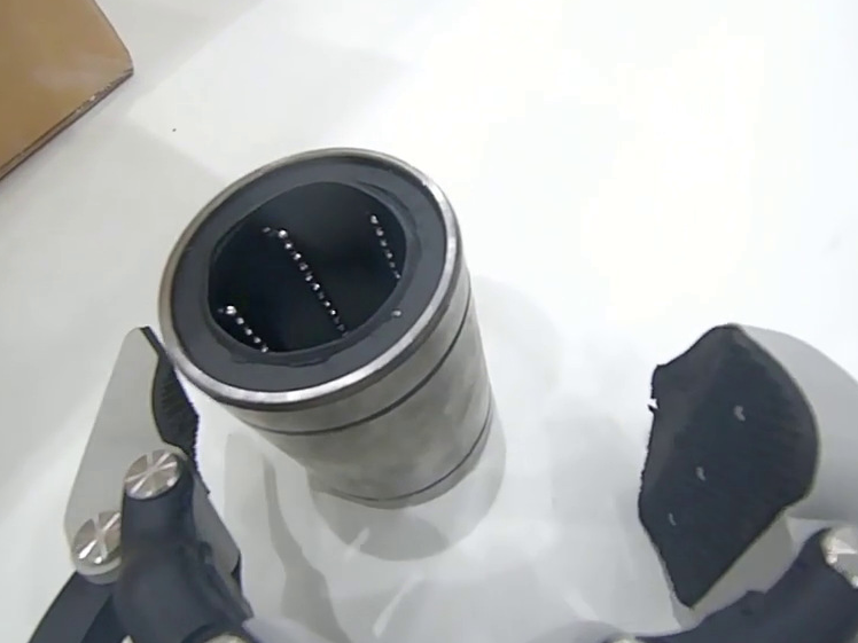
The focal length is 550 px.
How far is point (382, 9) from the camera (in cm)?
25.8
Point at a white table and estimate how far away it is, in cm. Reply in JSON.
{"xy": [655, 118], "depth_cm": 19.1}
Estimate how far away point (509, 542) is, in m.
0.131
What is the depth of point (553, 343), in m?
0.155
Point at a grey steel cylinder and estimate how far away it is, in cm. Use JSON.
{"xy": [377, 406], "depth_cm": 9.2}
